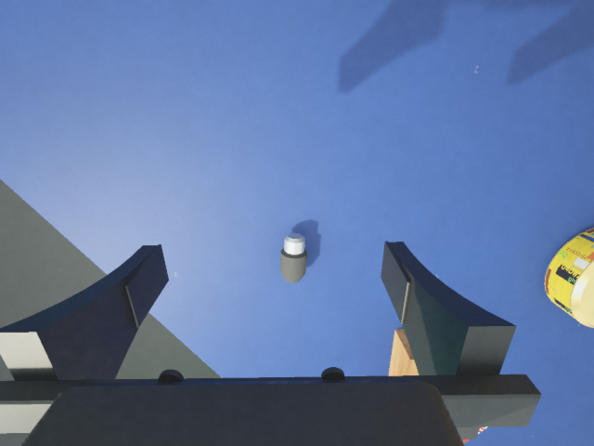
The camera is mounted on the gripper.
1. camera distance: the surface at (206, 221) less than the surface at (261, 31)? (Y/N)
N
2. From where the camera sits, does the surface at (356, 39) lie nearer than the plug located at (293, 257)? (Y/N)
Y
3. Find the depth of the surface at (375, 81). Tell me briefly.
Close to 21.0cm.
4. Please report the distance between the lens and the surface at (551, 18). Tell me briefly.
20.2cm, roughly.
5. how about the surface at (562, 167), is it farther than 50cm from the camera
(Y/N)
N
